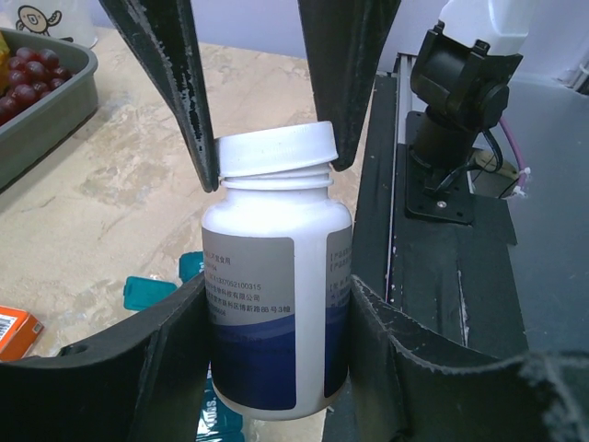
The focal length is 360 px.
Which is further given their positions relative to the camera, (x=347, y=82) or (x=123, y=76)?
(x=123, y=76)

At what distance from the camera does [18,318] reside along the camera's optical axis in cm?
25.9

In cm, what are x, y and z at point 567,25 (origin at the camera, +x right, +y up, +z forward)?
(41.1, 30.5, 54.7)

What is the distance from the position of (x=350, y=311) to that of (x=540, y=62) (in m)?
0.673

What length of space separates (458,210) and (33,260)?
16.32 inches

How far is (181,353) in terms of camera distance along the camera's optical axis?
101 millimetres

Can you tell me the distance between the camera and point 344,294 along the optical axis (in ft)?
0.382

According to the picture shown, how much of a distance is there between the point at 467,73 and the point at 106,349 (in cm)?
33.9

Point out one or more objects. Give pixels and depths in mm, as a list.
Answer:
- white bottle [277,277]: 102 mm
- strip [148,293]: 267 mm

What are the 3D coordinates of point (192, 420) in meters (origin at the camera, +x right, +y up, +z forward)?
(-0.034, -0.062, 0.112)

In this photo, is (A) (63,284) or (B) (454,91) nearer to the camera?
(A) (63,284)

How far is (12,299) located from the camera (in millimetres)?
293

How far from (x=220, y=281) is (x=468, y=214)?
33.6 centimetres

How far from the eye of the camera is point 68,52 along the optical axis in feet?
1.513

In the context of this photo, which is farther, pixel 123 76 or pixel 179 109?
pixel 123 76

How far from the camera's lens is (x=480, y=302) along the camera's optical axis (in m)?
0.310

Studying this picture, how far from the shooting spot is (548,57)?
0.583m

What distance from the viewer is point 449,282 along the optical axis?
324 mm
